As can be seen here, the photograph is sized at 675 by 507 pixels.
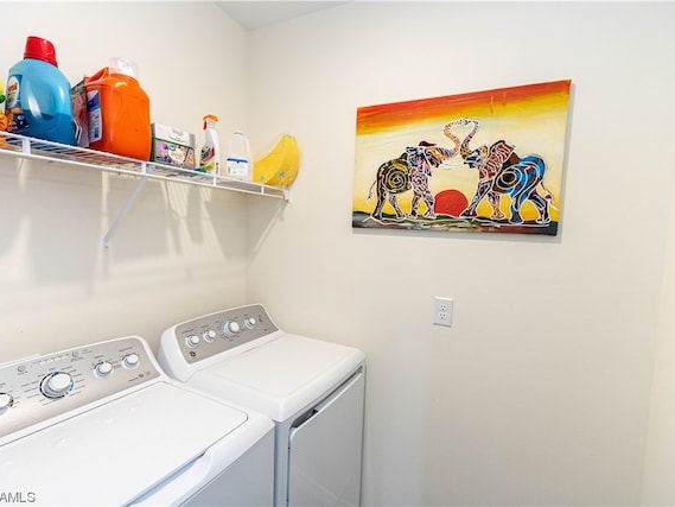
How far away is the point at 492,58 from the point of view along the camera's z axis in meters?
1.29

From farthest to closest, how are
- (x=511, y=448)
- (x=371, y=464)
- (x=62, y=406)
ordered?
(x=371, y=464) → (x=511, y=448) → (x=62, y=406)

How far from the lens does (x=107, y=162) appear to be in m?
1.08

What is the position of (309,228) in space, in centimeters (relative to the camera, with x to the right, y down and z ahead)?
(-14, -12, 170)

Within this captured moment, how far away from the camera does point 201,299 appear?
1665mm

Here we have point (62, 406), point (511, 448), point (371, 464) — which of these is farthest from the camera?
point (371, 464)

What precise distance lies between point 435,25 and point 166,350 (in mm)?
1656

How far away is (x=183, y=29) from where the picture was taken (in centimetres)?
148

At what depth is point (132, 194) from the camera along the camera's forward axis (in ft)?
4.17

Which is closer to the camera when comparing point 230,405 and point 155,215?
point 230,405

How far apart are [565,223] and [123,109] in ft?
4.85

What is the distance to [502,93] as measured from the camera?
4.12ft

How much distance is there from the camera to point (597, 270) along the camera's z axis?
1.18 meters

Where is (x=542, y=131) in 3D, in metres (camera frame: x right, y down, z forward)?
(0.72, -0.43, 1.20)

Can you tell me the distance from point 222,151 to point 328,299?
2.95 ft

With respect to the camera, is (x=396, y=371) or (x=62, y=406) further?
(x=396, y=371)

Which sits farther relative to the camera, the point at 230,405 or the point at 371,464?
the point at 371,464

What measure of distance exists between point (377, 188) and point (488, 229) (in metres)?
0.48

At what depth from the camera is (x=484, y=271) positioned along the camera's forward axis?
1345 mm

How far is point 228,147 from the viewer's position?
1636mm

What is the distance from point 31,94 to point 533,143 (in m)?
1.51

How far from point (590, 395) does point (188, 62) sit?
2.08 meters

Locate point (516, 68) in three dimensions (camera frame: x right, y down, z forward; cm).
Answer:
(65, -68, 125)
